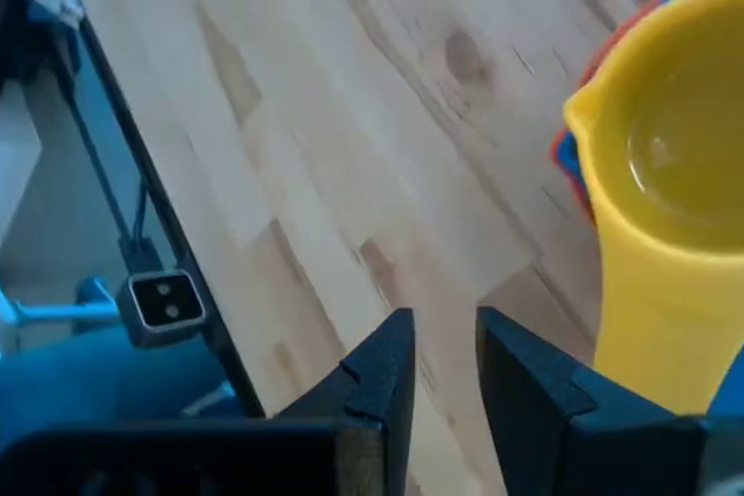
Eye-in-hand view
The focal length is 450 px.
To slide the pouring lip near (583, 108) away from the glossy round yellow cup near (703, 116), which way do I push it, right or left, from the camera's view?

left

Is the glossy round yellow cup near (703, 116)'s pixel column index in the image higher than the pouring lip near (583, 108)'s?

yes

